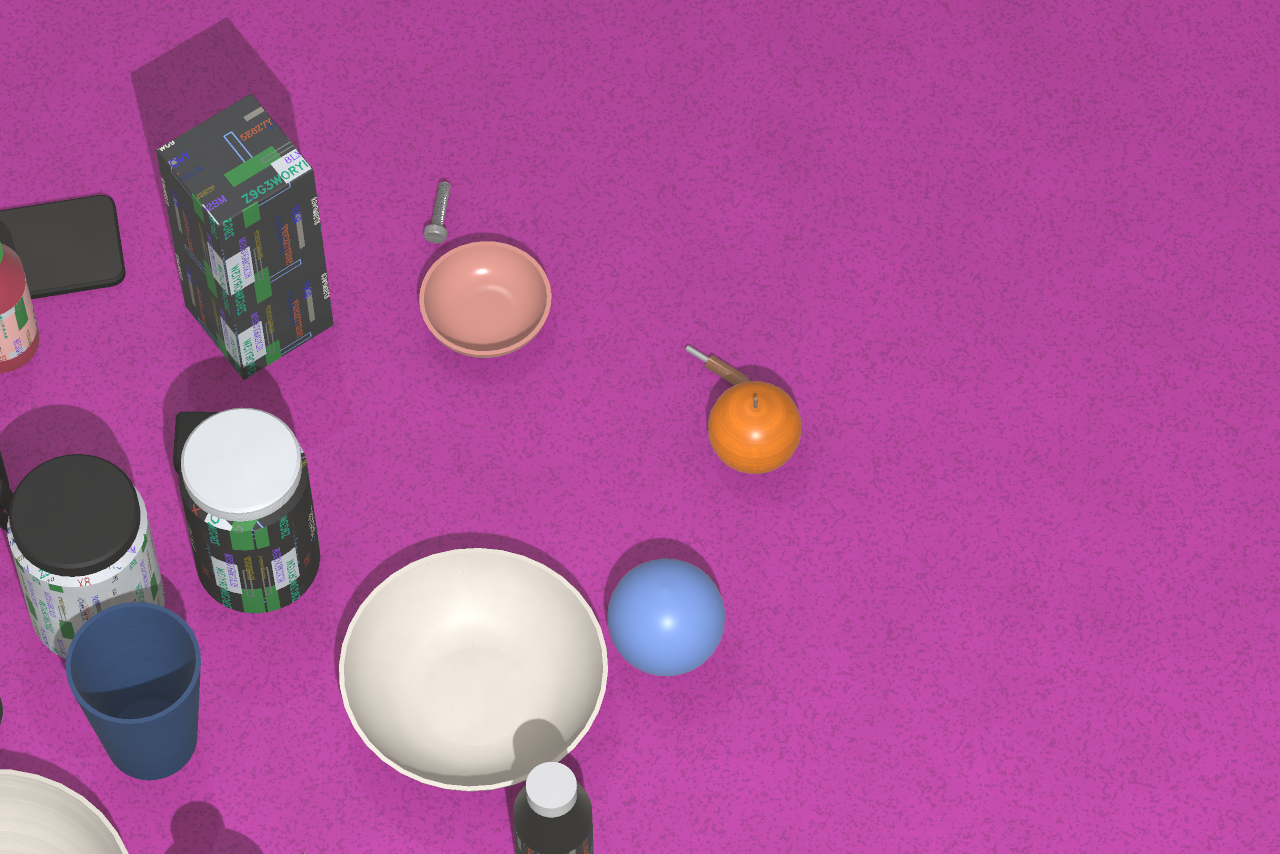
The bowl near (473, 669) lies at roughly two hundred seventy-four centimetres from the camera.
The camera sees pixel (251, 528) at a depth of two hundred sixty-six centimetres.
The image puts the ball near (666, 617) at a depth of two hundred sixty-eight centimetres.
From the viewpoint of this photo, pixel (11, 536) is two hundred sixty-six centimetres away.
